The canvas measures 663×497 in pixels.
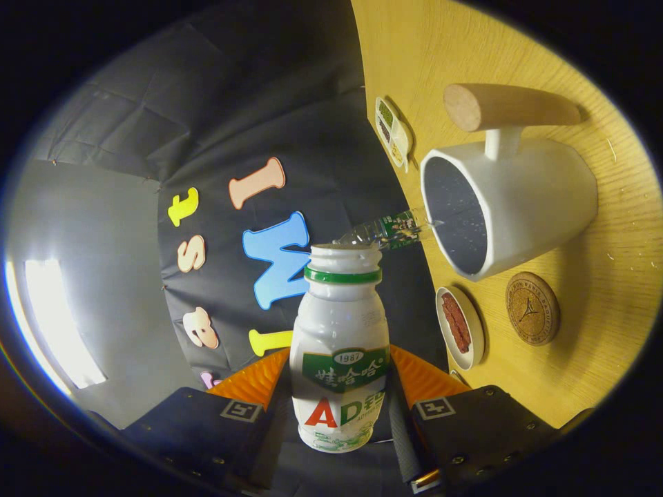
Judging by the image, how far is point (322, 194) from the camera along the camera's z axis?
758 millimetres

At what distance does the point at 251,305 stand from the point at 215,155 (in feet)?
2.585

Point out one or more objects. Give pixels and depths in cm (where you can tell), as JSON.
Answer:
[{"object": "coaster", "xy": [532, 308]}, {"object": "stream", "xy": [392, 230]}, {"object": "white cup", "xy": [508, 207]}, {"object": "white juice bottle", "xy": [340, 359], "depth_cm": 9.0}, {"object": "small dish", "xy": [461, 327]}, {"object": "table", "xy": [612, 290]}]

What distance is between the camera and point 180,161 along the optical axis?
2.947 feet

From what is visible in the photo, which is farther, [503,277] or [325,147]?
[325,147]

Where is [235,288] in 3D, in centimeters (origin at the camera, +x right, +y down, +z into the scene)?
(-37.2, 17.4, 80.3)

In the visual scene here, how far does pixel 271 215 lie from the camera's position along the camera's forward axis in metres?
0.800

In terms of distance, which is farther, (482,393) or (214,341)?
(214,341)

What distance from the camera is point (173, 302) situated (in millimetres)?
895

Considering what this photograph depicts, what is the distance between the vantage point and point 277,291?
760mm

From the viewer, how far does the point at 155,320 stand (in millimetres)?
1008

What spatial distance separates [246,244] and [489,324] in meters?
0.796

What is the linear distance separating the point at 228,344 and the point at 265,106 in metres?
1.153

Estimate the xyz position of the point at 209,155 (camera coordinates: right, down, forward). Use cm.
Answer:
(-58.6, -51.3, 88.3)

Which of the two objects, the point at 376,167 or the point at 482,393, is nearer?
the point at 482,393

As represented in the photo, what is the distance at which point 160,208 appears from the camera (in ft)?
3.219

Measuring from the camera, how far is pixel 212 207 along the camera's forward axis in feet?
2.874

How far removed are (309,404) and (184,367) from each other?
4.608 ft
